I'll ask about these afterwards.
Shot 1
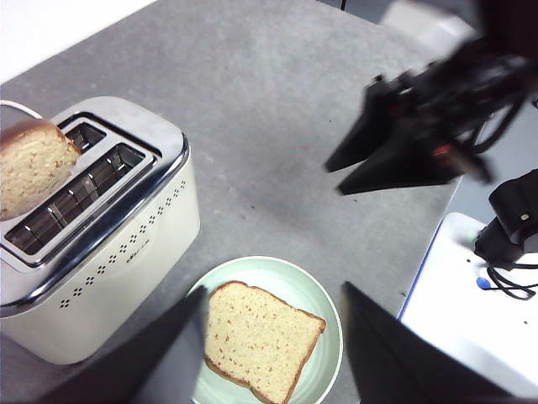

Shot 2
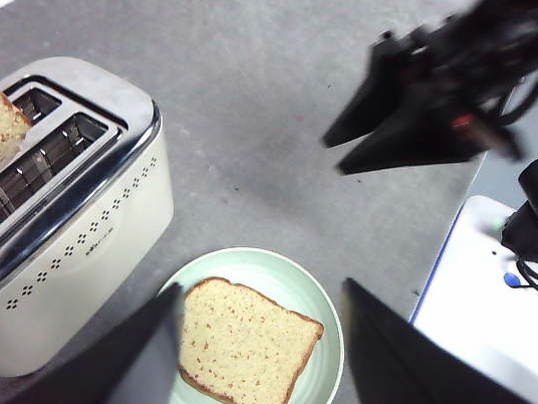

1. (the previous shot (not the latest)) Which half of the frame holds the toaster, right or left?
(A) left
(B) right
A
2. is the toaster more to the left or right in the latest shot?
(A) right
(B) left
B
